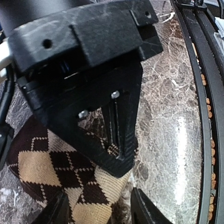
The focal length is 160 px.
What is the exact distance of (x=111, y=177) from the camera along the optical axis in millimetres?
109

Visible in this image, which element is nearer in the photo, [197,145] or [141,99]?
[197,145]

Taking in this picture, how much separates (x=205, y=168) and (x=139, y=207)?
0.094 m

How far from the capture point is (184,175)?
0.128 metres

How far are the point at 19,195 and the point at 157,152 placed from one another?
0.479ft

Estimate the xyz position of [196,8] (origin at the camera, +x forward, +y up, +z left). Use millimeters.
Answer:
(261, 218, -185)

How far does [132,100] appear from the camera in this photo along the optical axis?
0.097 metres

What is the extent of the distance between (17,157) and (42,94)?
109mm

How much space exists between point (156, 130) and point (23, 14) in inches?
5.59

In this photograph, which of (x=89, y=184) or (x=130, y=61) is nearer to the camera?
(x=130, y=61)

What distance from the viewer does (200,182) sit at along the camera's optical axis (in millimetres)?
122

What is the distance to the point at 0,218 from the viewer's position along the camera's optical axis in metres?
0.119

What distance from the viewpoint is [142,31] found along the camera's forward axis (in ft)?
0.207

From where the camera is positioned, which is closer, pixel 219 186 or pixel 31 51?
pixel 31 51

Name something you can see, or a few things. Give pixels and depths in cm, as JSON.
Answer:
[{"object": "argyle sock", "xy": [44, 168], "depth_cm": 12.5}]

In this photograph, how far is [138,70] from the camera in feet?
0.302

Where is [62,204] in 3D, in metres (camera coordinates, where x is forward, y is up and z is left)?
(0.072, -0.049, 0.025)

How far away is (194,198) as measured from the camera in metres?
0.116
